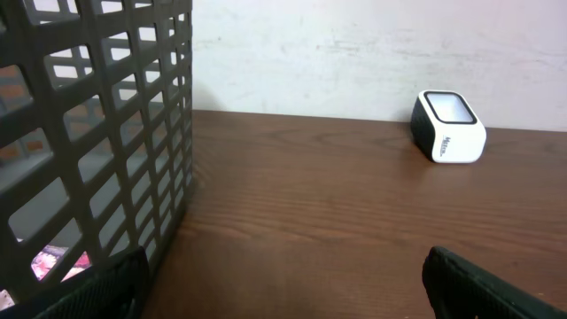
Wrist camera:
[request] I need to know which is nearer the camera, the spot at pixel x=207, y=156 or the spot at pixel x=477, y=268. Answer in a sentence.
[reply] I'd say the spot at pixel x=477, y=268.
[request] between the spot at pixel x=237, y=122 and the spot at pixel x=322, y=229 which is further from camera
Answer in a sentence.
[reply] The spot at pixel x=237, y=122 is farther.
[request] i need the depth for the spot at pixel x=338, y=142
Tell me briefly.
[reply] Depth: 52.1 centimetres.
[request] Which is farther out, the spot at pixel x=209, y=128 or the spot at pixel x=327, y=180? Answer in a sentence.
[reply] That would be the spot at pixel x=209, y=128.
